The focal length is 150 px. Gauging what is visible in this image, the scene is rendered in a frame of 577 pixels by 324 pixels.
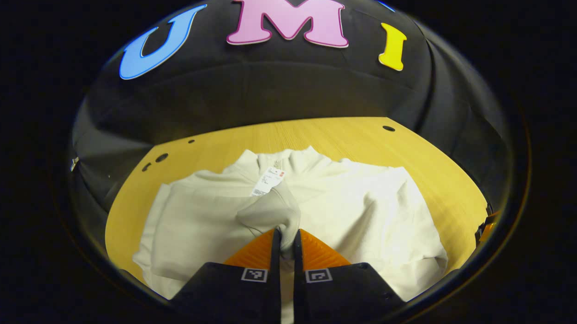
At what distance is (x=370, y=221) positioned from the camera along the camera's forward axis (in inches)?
6.02

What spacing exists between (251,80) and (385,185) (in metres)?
0.448

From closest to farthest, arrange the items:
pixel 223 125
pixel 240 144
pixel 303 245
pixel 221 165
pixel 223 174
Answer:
pixel 303 245 < pixel 223 174 < pixel 221 165 < pixel 240 144 < pixel 223 125

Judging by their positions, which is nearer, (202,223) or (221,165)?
(202,223)

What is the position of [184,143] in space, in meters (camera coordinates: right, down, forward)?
(-0.369, -0.079, 0.428)

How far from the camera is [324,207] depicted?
19.9 cm

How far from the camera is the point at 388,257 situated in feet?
0.355

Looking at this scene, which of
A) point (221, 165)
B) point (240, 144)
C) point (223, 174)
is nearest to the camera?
point (223, 174)

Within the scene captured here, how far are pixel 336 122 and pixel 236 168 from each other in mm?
389

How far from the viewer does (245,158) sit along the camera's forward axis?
31.3 cm

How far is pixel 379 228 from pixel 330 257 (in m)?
0.110

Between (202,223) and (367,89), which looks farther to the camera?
(367,89)

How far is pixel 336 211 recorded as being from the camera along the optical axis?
0.191 metres

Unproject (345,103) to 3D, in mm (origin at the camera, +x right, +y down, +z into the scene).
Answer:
(206, -243, 473)

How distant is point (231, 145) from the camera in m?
0.386

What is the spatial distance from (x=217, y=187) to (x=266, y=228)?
0.136 meters

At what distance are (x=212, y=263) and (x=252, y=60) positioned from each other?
46.9 centimetres

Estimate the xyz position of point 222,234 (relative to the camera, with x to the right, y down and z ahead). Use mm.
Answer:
(-85, 105, 154)

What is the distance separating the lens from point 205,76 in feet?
1.014

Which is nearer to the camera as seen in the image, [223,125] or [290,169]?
[290,169]

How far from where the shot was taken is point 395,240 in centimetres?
12.5

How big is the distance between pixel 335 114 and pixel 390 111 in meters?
0.301
